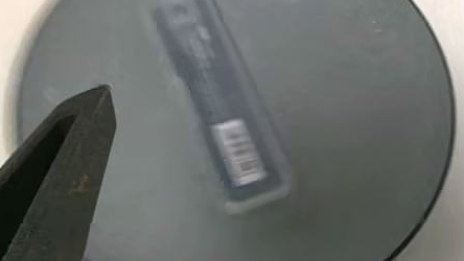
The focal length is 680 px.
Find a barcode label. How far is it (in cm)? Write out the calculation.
Pixel: (246, 169)
Edges: (227, 121), (251, 183)
Size in the image = √((251 − 227)² + (183 − 121)²) = 66 px
Physical size ≈ 3.8 cm
Distance = focal length × physical size / size in the image = 680 × 3.8 / 66 = 39.2 cm
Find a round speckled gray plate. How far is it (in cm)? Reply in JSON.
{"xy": [232, 15], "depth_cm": 40.7}
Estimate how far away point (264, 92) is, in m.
0.388
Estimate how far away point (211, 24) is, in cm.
40.2
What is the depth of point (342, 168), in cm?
37.1
